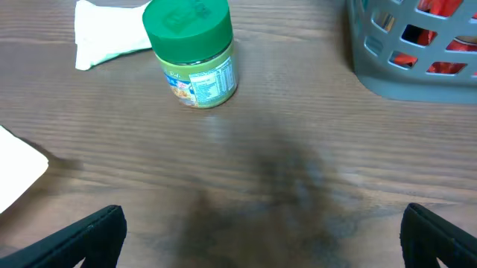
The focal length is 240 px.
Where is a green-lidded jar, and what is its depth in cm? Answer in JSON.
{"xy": [188, 24], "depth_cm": 17.5}
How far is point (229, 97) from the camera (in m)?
0.242
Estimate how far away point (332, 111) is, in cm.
22.5
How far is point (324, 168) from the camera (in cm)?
19.7
